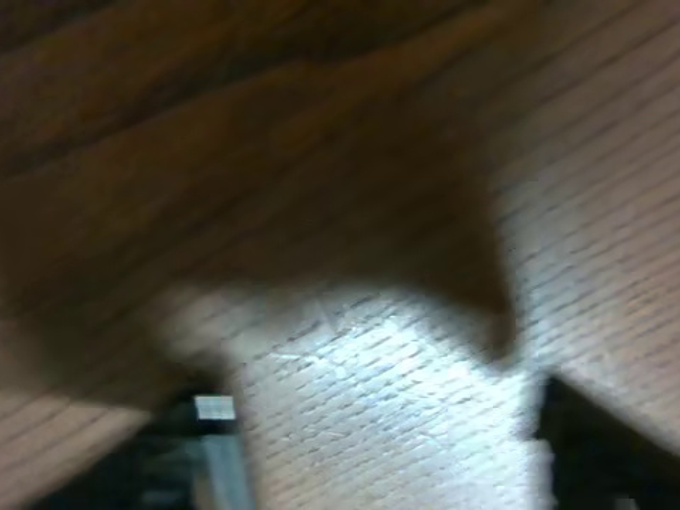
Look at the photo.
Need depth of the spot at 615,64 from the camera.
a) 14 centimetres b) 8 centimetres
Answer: b)
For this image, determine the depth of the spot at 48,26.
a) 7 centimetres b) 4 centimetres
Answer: a)
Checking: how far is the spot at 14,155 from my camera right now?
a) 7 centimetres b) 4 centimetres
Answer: a)
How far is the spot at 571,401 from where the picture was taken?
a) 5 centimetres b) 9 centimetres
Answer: b)
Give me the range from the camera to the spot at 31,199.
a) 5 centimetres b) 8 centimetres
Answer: b)
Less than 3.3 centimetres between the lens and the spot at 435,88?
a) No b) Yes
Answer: a)
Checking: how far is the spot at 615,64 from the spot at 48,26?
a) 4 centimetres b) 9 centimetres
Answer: b)
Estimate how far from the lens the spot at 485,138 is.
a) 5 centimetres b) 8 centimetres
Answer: b)
